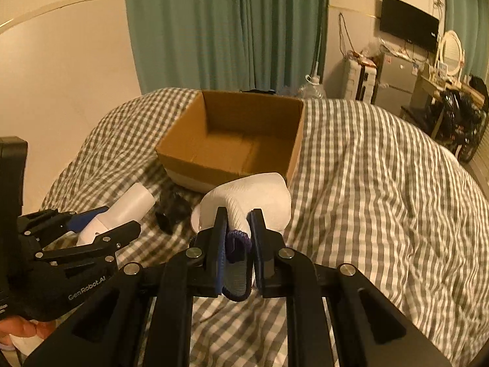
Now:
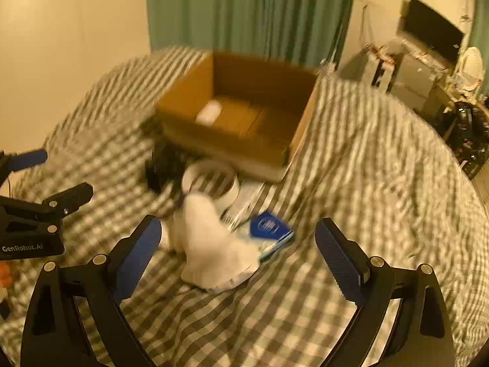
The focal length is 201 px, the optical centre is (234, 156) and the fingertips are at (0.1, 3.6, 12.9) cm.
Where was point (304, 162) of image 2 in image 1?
[300, 186]
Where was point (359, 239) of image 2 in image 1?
[358, 252]
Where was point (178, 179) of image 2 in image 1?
[186, 218]
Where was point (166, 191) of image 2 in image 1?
[177, 231]
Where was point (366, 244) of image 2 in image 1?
[365, 255]
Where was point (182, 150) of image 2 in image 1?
[187, 190]
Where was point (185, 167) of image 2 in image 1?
[191, 206]
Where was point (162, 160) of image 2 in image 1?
[170, 202]
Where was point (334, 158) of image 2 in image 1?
[327, 178]
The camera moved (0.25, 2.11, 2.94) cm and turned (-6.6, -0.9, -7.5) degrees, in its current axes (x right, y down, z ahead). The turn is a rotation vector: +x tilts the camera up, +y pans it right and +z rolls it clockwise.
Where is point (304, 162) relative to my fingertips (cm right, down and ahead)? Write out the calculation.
In image 1: (300, 186)
Lens distortion: too large to triangulate
Estimated depth ≈ 33.7 cm
Right of the camera ≈ 12.2 cm
Down from the camera ≈ 1.0 cm
From the fingertips = (right, down, depth) - fingertips = (12.2, 1.0, 33.7) - (0.1, 3.6, 12.9) = (12.1, -2.6, 20.8) cm
Between the fingers? no
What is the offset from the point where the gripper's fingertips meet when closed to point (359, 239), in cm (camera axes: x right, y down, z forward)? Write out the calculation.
In image 1: (358, 252)
Lens distortion: noticeable, but triangulation still works here
With the camera's turn undone = (358, 252) rotated by (6.6, 0.9, 7.5) degrees = (344, 240)
Disparity in x = 344 - 359 = -15 px
Pixels from centre = 344 - 234 = 110 px
Depth = (focal length × move right - pixels from centre × move ahead) / disparity = (201 × 0.25 - 110 × 2.94) / (-15) = (50.25 - 323.4) / (-15) = -273.15 / (-15) = 18.2 cm
Right of the camera ≈ 14.2 cm
Down from the camera ≈ 9.4 cm
From the fingertips = (right, down, depth) - fingertips = (14.2, 9.4, 18.2) - (0.1, 3.6, 12.9) = (14.1, 5.8, 5.3) cm
Between the fingers? no
